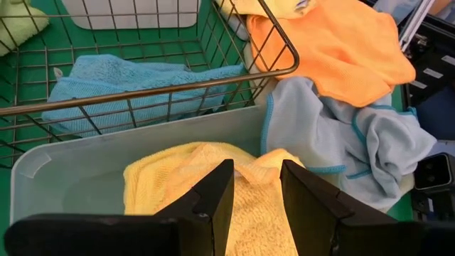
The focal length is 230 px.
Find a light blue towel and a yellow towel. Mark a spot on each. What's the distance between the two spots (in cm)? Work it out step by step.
Light blue towel: pixel (365, 144), depth: about 29.4 cm
Yellow towel: pixel (161, 176), depth: about 19.6 cm
Offset across the image: about 23.4 cm
Depth offset = 29.4 - 19.6 = 9.8 cm
Straight-line distance = sqrt(offset across the image^2 + depth offset^2) = sqrt(23.4^2 + 9.8^2) = 25.4 cm
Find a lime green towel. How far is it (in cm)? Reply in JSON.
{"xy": [21, 27], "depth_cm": 27.6}
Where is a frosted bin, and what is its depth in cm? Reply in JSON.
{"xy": [67, 174], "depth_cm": 20.5}
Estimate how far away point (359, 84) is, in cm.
30.9
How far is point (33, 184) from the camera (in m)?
0.172
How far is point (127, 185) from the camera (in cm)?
20.1
